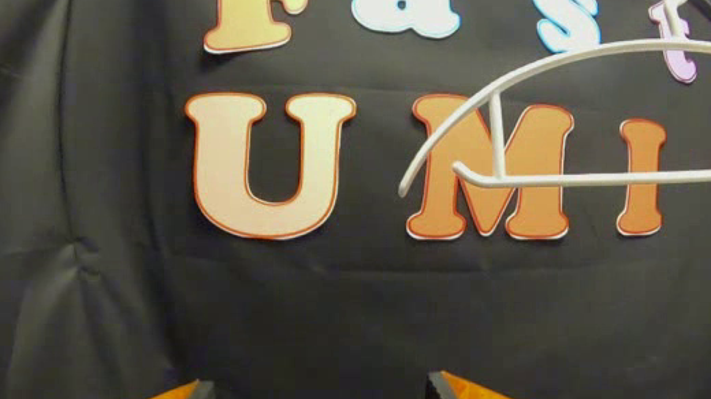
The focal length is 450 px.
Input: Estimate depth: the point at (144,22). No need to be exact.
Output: 78 cm
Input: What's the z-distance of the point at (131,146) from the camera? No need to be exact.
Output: 80 cm
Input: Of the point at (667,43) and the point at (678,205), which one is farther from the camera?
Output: the point at (678,205)
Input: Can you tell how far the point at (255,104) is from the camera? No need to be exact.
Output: 80 cm
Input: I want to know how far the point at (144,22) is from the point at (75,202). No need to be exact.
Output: 45 cm
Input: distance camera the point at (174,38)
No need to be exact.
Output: 78 cm
